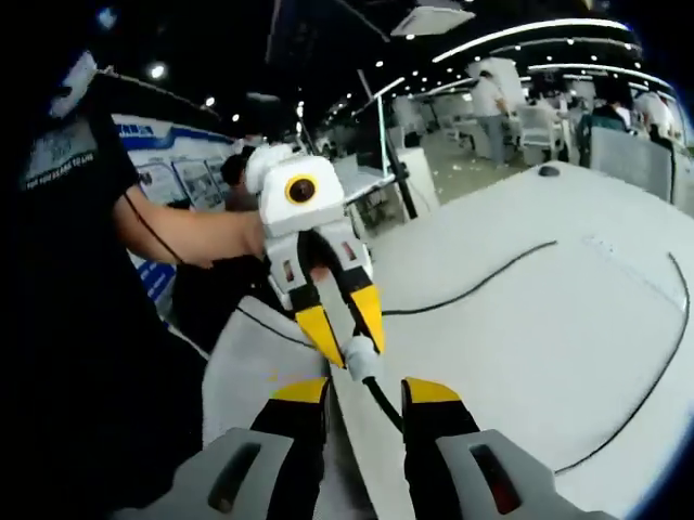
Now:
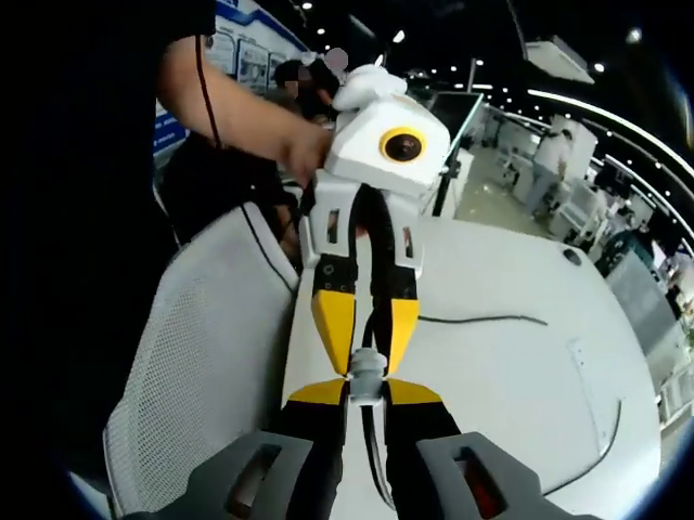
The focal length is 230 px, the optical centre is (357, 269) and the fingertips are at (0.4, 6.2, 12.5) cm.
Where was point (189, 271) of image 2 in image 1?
[221, 374]
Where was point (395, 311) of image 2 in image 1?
[357, 301]
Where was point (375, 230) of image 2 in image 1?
[326, 258]
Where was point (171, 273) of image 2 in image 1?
[208, 382]
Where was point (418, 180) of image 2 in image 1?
[331, 205]
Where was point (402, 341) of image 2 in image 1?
[375, 319]
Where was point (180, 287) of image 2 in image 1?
[219, 388]
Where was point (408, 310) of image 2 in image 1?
[368, 295]
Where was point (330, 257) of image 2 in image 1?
[294, 291]
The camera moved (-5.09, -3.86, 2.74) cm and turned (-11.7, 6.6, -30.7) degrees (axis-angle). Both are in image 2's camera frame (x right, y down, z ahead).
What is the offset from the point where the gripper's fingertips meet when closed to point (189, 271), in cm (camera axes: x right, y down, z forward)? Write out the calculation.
In image 1: (221, 374)
Lens distortion: too large to triangulate
Depth ≈ 20.6 cm
Right of the camera ≈ -18.8 cm
Down from the camera ≈ 0.3 cm
From the fingertips = (right, down, depth) - fingertips = (-18.8, 0.3, 20.6) - (0.4, 6.2, 12.5) = (-19.2, -5.9, 8.1) cm
Is that point where the fingertips would close? no
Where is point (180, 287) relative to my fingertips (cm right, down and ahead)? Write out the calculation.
In image 1: (219, 388)
Lens distortion: too large to triangulate
Depth ≈ 19.2 cm
Right of the camera ≈ -19.0 cm
Down from the camera ≈ 2.0 cm
From the fingertips = (right, down, depth) - fingertips = (-19.0, 2.0, 19.2) - (0.4, 6.2, 12.5) = (-19.4, -4.2, 6.7) cm
Is that point where the fingertips would close? no
